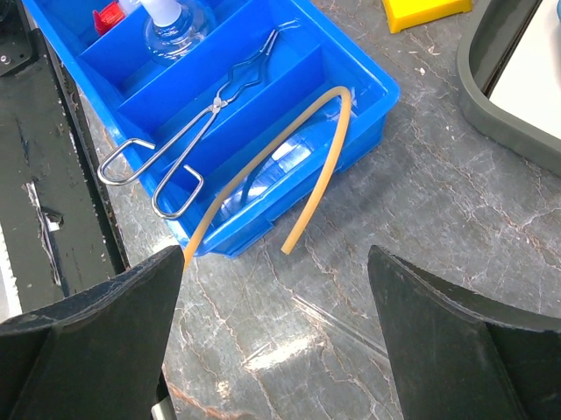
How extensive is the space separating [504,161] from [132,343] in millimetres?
329

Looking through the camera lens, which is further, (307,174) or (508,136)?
(508,136)

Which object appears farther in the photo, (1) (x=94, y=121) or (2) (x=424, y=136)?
(1) (x=94, y=121)

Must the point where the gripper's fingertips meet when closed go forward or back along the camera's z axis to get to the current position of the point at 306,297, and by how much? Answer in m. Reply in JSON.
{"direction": "forward", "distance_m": 0.164}

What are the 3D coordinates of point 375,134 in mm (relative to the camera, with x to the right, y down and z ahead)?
(82, -65, 292)

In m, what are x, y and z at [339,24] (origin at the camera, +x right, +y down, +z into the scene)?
(0.065, -0.200, 0.364)

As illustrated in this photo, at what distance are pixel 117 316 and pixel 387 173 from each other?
280 millimetres

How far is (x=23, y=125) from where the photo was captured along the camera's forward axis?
41.5cm

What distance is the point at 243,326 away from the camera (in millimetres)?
318

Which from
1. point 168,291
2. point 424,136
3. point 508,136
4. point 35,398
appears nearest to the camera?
point 35,398

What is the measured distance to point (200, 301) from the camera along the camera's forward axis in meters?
0.331

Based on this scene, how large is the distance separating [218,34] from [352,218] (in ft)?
0.700

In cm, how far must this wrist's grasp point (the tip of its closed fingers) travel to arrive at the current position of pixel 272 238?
18.1

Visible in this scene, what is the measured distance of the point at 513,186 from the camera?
0.977ft

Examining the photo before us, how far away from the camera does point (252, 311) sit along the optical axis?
0.319m

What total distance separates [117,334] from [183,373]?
263mm

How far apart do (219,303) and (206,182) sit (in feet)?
0.393

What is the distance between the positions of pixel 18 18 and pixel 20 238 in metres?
0.293

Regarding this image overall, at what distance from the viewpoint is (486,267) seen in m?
0.289

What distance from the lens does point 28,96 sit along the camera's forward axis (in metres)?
0.424

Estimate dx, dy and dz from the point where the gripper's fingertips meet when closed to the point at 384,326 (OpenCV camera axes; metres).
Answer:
(0.042, 0.023, -0.020)

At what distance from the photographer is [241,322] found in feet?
1.047

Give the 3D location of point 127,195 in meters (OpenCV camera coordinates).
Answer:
(-0.164, -0.017, 0.370)

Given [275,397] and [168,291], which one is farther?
[275,397]

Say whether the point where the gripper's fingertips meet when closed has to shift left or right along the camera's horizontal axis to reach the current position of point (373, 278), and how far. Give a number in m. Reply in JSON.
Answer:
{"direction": "right", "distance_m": 0.041}

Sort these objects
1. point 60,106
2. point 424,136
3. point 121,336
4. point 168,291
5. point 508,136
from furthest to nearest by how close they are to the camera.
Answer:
point 60,106, point 424,136, point 508,136, point 168,291, point 121,336

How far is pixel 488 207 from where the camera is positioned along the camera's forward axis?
11.74 inches
